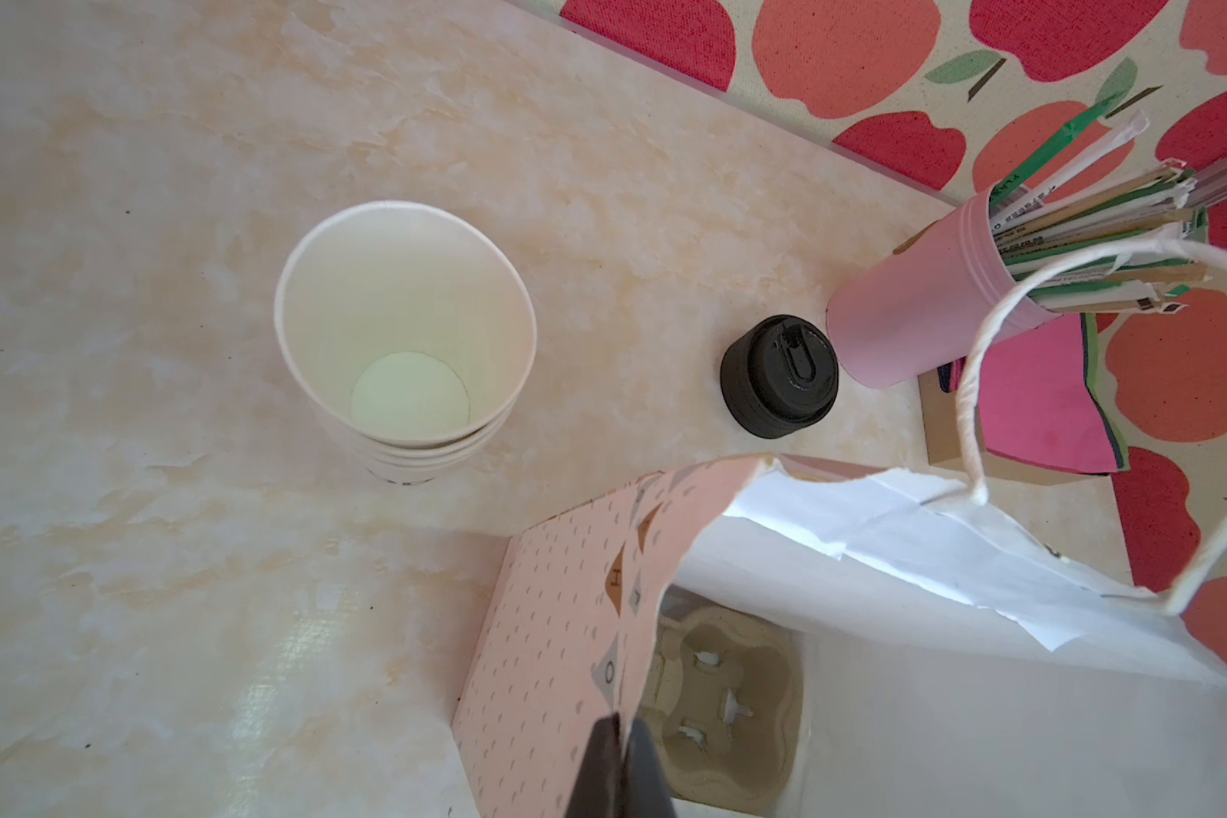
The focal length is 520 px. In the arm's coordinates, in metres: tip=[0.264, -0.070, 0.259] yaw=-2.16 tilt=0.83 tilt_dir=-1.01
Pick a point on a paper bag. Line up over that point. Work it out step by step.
Paper bag: pixel (1103, 813)
Going straight down, the gripper lands at: (550, 700)
Offset right in the image ~ 0.207 m
Offset up in the image ~ -0.048 m
Image right, in the arm's axes = (cos(yaw), sin(yaw)) = (cos(-2.16), sin(-2.16)) = (-0.556, -0.831)
Image up, in the arm's axes = (-sin(yaw), cos(yaw)) = (0.831, -0.556)
Move = offset right * image right + offset up * image up = 0.207 * (-0.556, -0.831) + (-0.048) * (0.831, -0.556) = (-0.155, -0.145) m
Goal = tip + move = (0.264, -0.070) + (-0.155, -0.145) = (0.109, -0.215) m
Length of the move = sqrt((-0.155)**2 + (-0.145)**2) = 0.212 m
Lined up to begin with (within 0.02 m)? 0.212 >= 0.02, so no
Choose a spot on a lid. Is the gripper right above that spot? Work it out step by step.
Lid: pixel (791, 353)
Going straight down, the gripper lands at: (550, 700)
Offset right in the image ~ 0.230 m
Offset up in the image ~ 0.197 m
Image right, in the arm's axes = (cos(yaw), sin(yaw)) = (cos(-2.16), sin(-2.16)) = (-0.556, -0.831)
Image up, in the arm's axes = (-sin(yaw), cos(yaw)) = (0.831, -0.556)
Move = offset right * image right + offset up * image up = 0.230 * (-0.556, -0.831) + 0.197 * (0.831, -0.556) = (0.036, -0.301) m
Goal = tip + move = (0.264, -0.070) + (0.036, -0.301) = (0.300, -0.371) m
Length of the move = sqrt(0.036**2 + (-0.301)**2) = 0.303 m
Lined up (within 0.02 m)? 0.303 >= 0.02, so no
